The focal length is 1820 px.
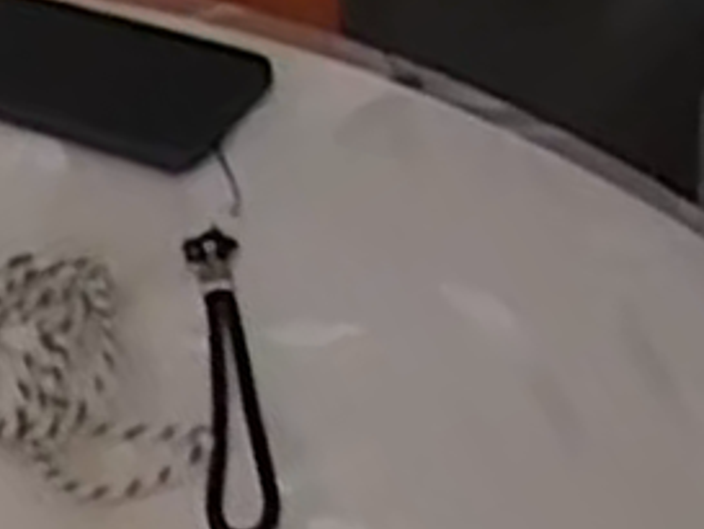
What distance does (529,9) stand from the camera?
1.323 meters

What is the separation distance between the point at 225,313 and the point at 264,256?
1.15 inches

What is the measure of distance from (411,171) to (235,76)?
0.314ft

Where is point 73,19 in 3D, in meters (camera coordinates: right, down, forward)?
(-0.118, -0.104, 0.783)

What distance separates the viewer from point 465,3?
4.410ft

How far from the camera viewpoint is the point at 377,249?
2.218ft

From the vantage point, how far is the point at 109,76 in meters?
0.756

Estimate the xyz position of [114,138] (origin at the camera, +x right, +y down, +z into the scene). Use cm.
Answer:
(-9.4, -5.0, 72.9)

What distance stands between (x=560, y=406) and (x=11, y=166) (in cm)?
24.1

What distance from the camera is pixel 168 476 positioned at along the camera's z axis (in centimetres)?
59.4

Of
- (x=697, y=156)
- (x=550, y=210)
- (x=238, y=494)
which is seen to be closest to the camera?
(x=238, y=494)

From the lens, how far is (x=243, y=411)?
2.014 ft

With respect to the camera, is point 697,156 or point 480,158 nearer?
point 480,158

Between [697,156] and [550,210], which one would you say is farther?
[697,156]

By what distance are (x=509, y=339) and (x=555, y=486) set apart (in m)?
0.063

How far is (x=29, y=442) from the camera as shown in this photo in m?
0.610

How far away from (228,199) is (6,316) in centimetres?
9.7

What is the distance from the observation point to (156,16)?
78.0 centimetres

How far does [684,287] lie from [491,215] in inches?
3.12

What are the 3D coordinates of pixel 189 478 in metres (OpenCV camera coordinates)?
(-0.052, 0.069, 0.593)

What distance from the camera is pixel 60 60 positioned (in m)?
0.764

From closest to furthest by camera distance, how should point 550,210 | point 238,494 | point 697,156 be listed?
point 238,494 < point 550,210 < point 697,156
